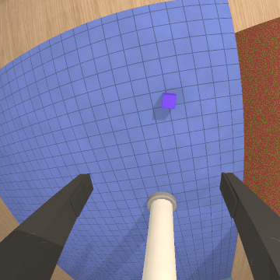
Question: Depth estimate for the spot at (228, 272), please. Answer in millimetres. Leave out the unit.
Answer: 727

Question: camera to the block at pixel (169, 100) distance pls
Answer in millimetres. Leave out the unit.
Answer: 382

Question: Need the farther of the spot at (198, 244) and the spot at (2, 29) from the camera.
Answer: spot at (2, 29)

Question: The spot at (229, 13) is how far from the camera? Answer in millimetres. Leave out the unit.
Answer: 305

